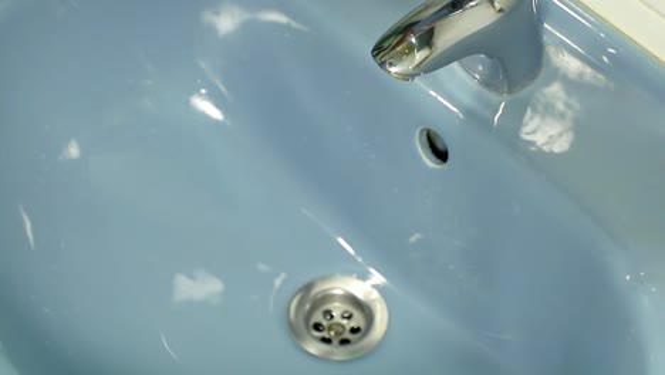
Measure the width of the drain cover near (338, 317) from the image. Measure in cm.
6.5 centimetres
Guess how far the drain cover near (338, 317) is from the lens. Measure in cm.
94.3 centimetres
